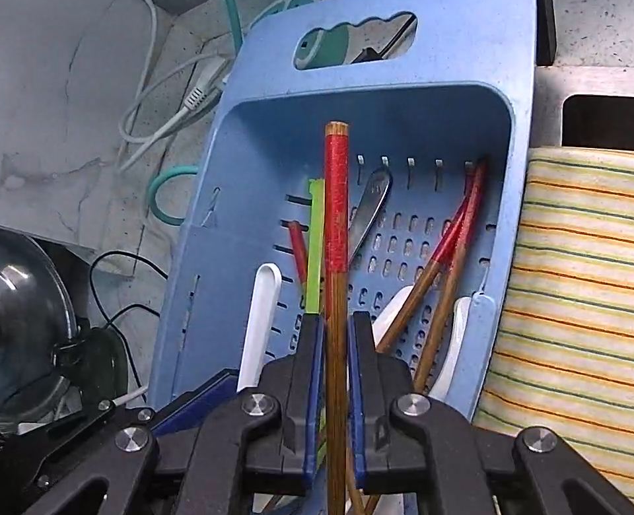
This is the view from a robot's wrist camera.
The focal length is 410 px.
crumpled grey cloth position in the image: Crumpled grey cloth not found.
